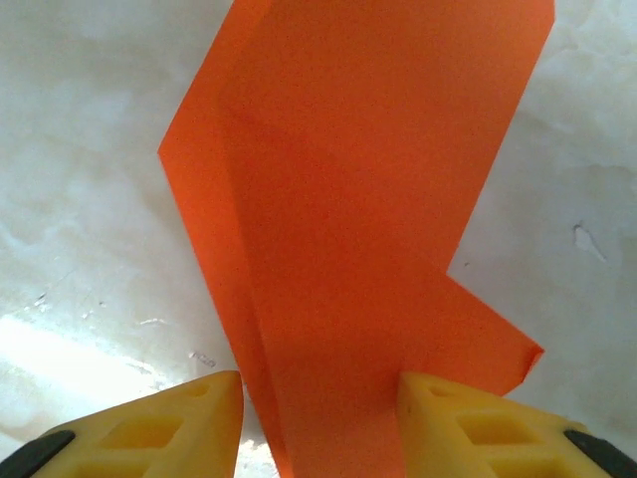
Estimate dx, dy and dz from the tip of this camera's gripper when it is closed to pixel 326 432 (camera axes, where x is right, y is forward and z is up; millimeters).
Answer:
(2, 20, -20)

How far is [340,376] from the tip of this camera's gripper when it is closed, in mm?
22

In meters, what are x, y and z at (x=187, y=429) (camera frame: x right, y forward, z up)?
(-0.022, 0.065, -0.031)

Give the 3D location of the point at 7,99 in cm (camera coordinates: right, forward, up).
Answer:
(-9.0, 11.3, 4.2)

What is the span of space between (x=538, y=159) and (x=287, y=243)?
0.090 meters

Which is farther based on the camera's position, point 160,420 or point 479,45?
point 479,45

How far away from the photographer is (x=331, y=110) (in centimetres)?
12.4

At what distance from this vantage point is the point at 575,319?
0.133 meters

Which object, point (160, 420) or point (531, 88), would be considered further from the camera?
point (531, 88)

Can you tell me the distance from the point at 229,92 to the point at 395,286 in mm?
78

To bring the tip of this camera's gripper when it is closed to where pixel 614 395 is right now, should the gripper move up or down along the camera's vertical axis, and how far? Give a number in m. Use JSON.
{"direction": "down", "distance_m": 0.018}

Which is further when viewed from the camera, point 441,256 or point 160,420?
point 441,256

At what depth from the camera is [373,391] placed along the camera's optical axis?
11.5cm

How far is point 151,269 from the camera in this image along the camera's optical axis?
0.117m

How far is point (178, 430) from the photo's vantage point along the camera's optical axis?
0.065 m

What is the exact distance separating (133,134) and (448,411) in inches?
4.38

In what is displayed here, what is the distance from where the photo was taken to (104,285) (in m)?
0.115

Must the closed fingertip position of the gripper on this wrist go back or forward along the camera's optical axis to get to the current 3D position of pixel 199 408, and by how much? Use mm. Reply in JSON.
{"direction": "back", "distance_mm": 22}

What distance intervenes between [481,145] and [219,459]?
11.8 centimetres

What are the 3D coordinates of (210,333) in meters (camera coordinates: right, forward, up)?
(-0.033, 0.119, -0.027)

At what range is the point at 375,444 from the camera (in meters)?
0.116

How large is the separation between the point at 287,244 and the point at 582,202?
103 millimetres

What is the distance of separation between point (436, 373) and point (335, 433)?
1.39 inches

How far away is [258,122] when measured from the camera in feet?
0.393

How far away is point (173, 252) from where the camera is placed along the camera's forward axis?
0.118m
